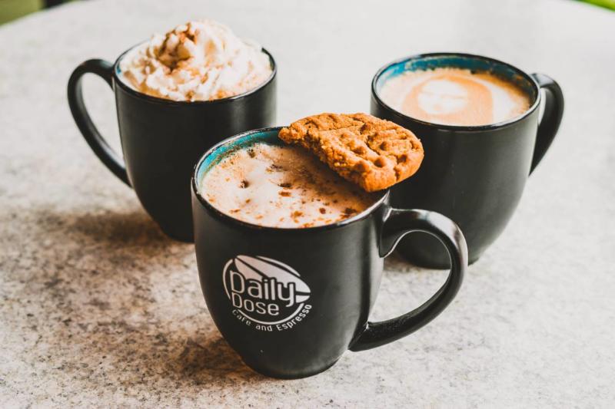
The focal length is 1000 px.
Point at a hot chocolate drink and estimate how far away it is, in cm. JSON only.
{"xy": [281, 189], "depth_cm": 47.9}
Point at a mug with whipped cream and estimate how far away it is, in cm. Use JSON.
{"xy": [177, 110], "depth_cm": 53.3}
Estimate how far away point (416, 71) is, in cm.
59.0
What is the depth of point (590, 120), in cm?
72.8
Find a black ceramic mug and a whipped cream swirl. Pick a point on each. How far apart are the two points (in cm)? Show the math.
Black ceramic mug: at (307, 278), depth ≈ 45.0 cm
Whipped cream swirl: at (195, 63), depth ≈ 55.0 cm
Offset across the image ≈ 12.8 cm
Depth offset = 55.0 - 45.0 = 10.0 cm
Distance = √(offset across the image² + depth offset²) = √(12.8² + 10.0²) = 16.2 cm
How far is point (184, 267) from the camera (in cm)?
57.7
